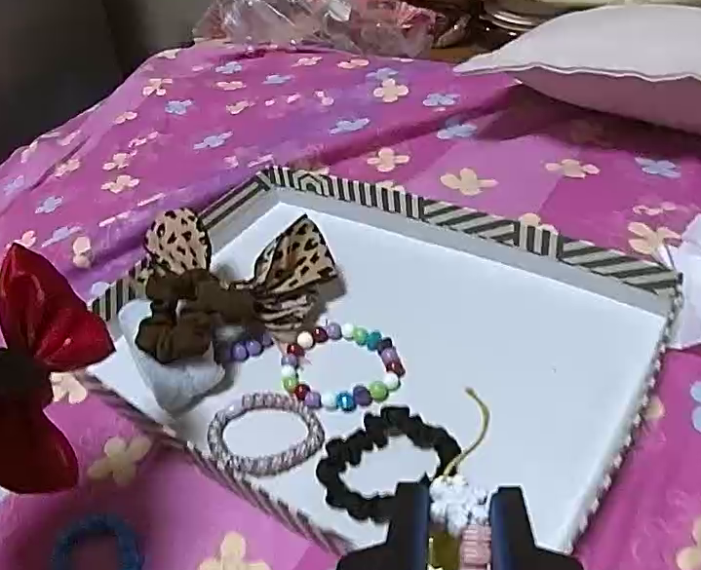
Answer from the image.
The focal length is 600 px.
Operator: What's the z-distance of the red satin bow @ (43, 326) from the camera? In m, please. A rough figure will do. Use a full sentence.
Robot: Relative to the camera, the red satin bow @ (43, 326) sits at a depth of 0.24 meters.
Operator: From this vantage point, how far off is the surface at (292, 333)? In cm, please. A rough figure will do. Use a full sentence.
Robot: Relative to the camera, the surface at (292, 333) sits at a depth of 36 centimeters.
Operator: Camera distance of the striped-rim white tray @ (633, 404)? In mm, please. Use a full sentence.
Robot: The distance from the camera to the striped-rim white tray @ (633, 404) is 282 millimeters.
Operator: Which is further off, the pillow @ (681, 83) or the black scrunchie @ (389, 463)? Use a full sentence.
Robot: Of the pillow @ (681, 83) and the black scrunchie @ (389, 463), the more remote from the camera is the pillow.
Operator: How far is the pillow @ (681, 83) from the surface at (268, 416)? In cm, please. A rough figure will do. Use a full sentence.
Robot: The distance from the pillow @ (681, 83) to the surface at (268, 416) is 40 centimeters.
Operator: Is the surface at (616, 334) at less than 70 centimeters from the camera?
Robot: yes
